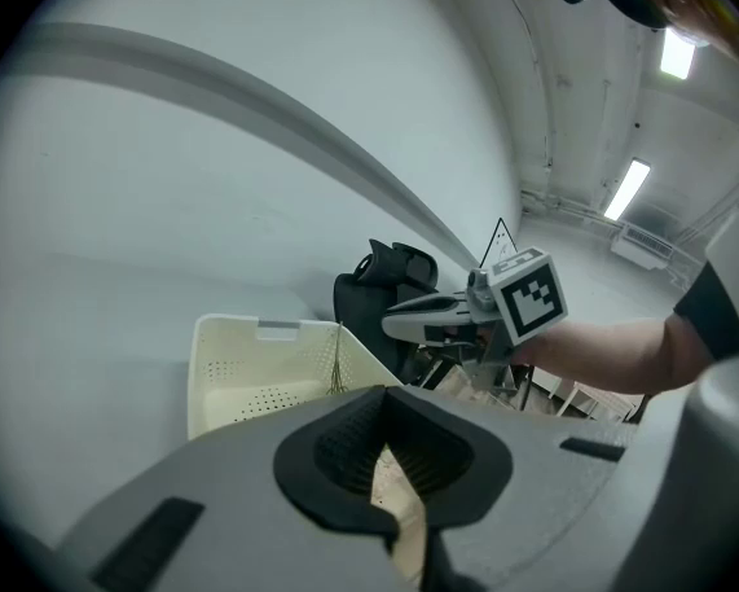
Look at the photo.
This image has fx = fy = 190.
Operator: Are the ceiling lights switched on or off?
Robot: Switched on
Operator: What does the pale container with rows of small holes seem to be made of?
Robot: Plastic
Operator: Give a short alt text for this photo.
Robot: Wide-angle gripper view of a room with white walls
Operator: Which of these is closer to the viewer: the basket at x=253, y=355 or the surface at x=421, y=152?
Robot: the basket at x=253, y=355
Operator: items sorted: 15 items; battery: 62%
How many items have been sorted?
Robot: 15 items
